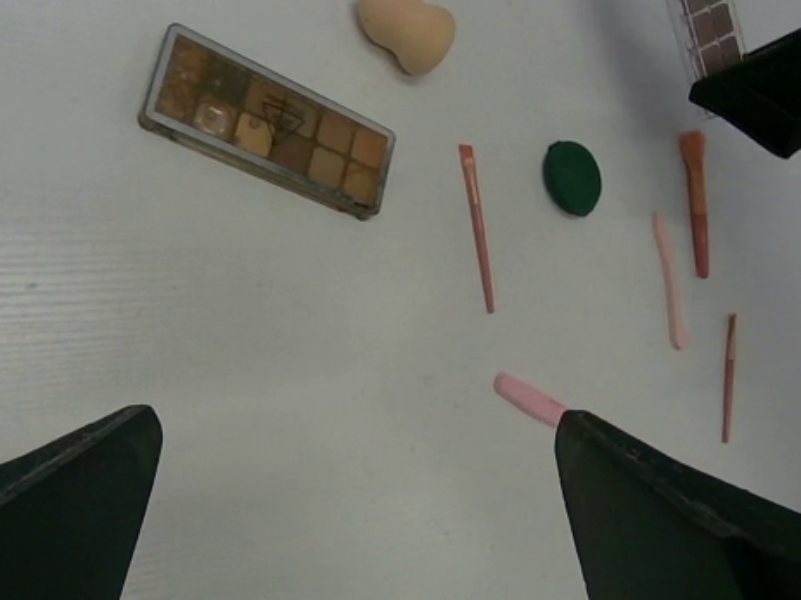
Which way should I slide the picture under the crop box to centre the palette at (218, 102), left or right?
Right
Facing the lens head-on, would the palette be off to your left or right?
Right
